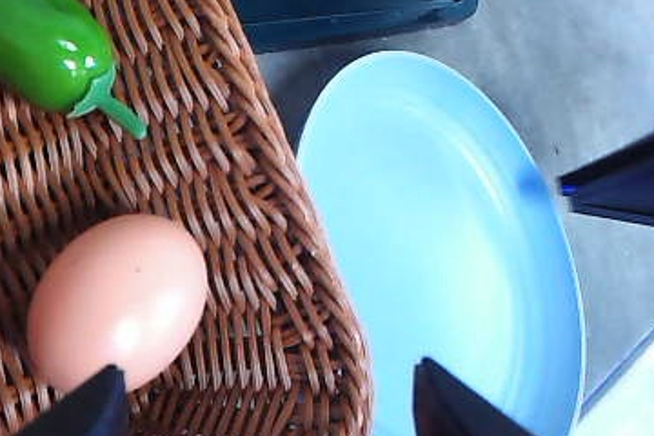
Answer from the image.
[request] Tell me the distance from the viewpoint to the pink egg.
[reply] That's 216 mm.
